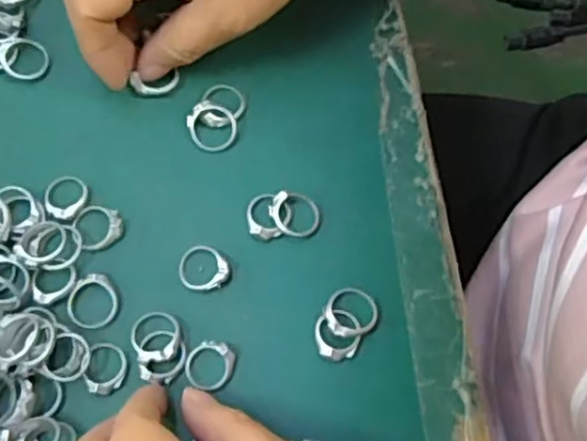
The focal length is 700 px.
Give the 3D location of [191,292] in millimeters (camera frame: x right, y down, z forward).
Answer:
(-43, 30, 294)

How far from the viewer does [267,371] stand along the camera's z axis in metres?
0.28

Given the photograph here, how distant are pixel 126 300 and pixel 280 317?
65 millimetres

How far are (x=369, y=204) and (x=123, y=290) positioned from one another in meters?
0.11

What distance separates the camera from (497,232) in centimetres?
38.9

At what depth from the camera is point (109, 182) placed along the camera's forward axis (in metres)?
0.31

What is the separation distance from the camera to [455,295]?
0.966ft

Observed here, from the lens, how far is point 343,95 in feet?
1.06

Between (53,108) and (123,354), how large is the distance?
121 millimetres

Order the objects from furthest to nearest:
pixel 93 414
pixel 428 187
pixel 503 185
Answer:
1. pixel 503 185
2. pixel 428 187
3. pixel 93 414

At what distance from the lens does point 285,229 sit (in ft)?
0.97

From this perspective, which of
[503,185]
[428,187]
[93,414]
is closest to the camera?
[93,414]

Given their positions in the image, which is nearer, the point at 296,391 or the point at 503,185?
the point at 296,391

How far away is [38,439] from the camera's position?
27.6cm

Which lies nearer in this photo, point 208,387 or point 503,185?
point 208,387

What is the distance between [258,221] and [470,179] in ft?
0.55

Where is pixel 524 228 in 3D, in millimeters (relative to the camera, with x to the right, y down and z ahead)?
(122, 4, 373)

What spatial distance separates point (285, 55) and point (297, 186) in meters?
0.07

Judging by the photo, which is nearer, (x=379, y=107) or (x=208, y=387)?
(x=208, y=387)

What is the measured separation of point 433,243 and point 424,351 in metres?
0.05

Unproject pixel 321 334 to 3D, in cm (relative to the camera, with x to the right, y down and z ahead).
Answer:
(1.1, 4.6, 28.4)

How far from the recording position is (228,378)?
0.28m

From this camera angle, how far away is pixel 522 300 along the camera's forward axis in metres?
0.36
